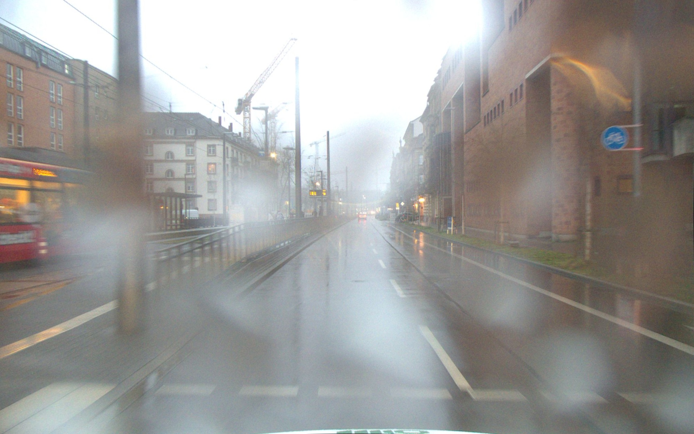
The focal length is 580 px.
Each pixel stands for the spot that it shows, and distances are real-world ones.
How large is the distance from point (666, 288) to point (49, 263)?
15879 mm

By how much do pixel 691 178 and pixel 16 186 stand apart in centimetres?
2955

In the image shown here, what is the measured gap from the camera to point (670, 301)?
36.3ft

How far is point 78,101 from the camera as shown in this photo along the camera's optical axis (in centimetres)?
7095

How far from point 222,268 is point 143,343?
15.9 ft

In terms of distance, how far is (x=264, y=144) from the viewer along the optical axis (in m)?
19.6

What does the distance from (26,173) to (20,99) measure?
51102 millimetres

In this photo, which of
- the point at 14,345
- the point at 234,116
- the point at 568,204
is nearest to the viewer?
the point at 14,345

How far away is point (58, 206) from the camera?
18.2m

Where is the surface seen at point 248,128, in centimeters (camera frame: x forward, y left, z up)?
(1946, 349, 269)

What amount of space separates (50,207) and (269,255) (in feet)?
22.3

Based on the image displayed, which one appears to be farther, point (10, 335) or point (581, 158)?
point (581, 158)

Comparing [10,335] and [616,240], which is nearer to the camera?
[10,335]

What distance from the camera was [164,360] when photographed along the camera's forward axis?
640 centimetres

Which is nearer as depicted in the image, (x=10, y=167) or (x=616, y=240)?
(x=616, y=240)

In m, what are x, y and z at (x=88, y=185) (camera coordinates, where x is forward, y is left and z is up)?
(20.29, 9.20, 0.93)

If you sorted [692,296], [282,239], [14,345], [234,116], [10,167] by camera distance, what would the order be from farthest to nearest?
[282,239] > [234,116] > [10,167] > [692,296] > [14,345]

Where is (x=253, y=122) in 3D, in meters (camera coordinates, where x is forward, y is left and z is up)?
(19.55, 3.33, 2.92)

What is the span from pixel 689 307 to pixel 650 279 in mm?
4153

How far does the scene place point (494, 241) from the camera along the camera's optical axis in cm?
2632

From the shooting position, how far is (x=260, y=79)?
19.3 metres

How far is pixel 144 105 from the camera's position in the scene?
7.44m

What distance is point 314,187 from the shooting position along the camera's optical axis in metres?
47.5
